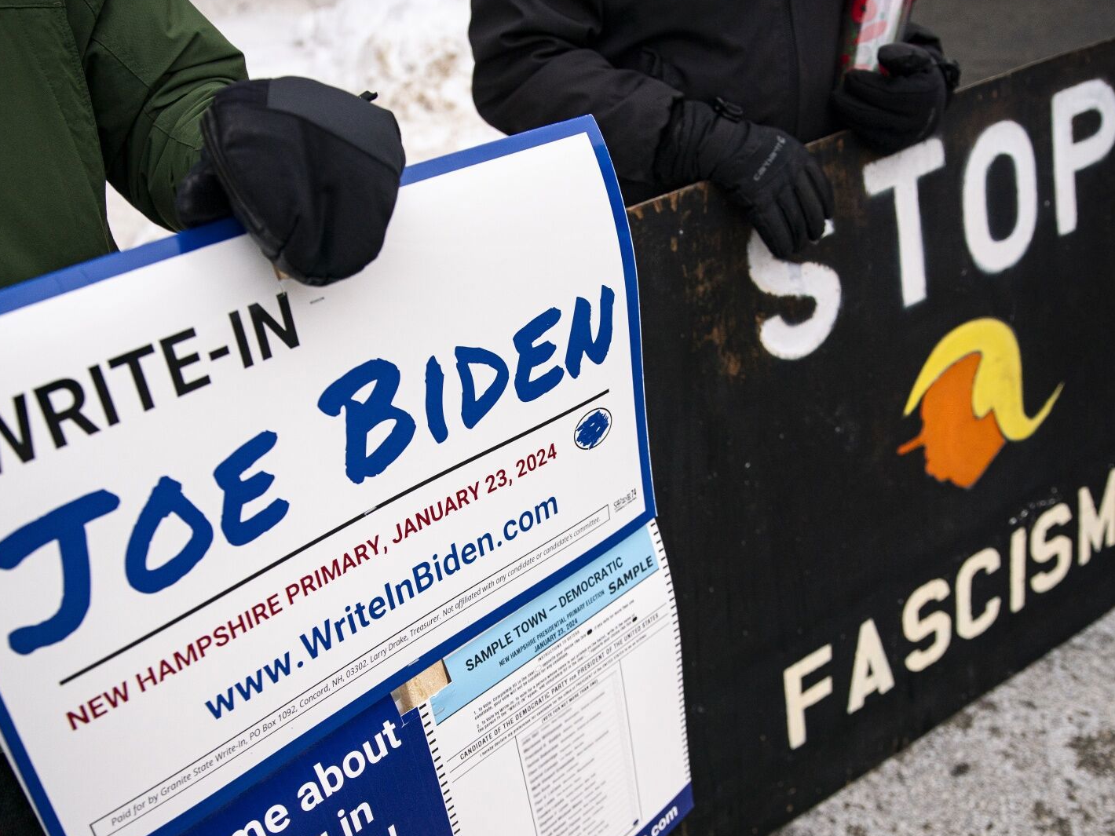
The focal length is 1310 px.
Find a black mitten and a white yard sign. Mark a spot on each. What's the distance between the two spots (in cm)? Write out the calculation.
Black mitten: pixel (298, 174), depth ≈ 86.5 cm
White yard sign: pixel (259, 472), depth ≈ 92.8 cm
Gap across the image ≈ 19.9 cm
Depth gap = 92.8 - 86.5 = 6.3 cm
Distance = sqrt(gap across the image^2 + depth gap^2) = sqrt(19.9^2 + 6.3^2) = 20.9 cm
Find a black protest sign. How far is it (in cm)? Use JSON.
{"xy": [919, 418], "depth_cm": 161.6}
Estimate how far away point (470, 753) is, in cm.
113.4
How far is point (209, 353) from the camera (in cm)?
89.2
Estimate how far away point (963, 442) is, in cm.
167.3
